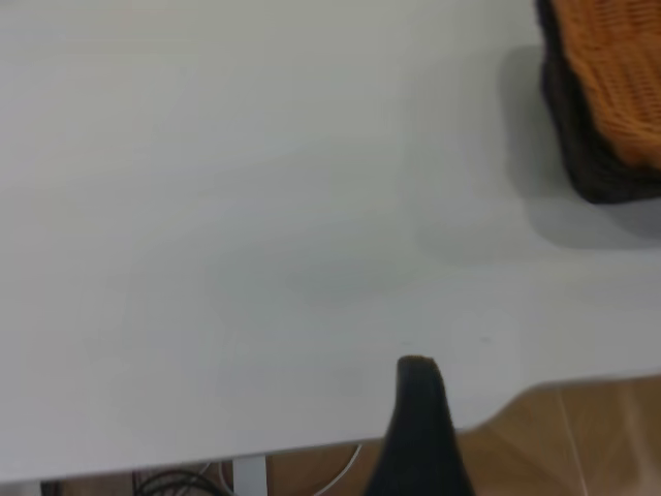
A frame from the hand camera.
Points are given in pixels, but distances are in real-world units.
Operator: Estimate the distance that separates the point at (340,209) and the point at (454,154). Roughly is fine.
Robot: approximately 0.11 m
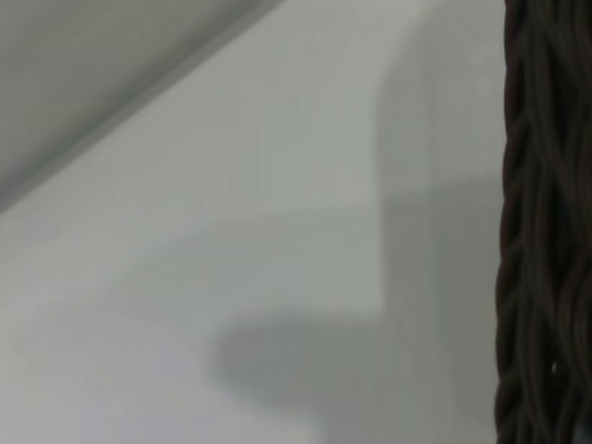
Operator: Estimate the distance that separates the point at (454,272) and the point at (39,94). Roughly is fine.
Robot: approximately 0.18 m
